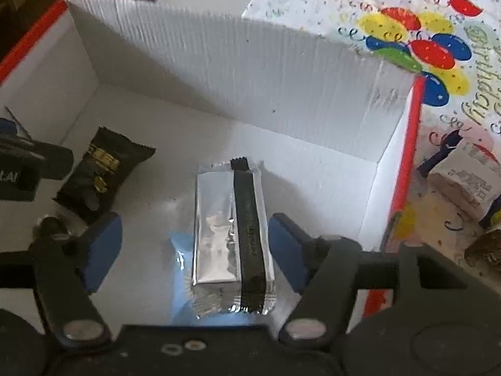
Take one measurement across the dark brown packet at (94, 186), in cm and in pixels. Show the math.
True span ≈ 7.3 cm
Endpoints: (76, 213), (128, 138)
Span in pixels = sqrt((128 - 76)^2 + (213 - 138)^2) = 91 px
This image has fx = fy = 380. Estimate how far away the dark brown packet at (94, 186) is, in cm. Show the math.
Distance from the camera = focal length * true span / span in pixels = 380 * 7.3 / 91 = 30.5 cm
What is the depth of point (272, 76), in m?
0.264
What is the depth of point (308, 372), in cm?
4.7
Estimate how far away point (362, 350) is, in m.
0.049
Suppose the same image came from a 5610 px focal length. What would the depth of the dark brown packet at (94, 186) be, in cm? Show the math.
Distance from the camera = focal length * true span / span in pixels = 5610 * 7.3 / 91 = 450.0 cm
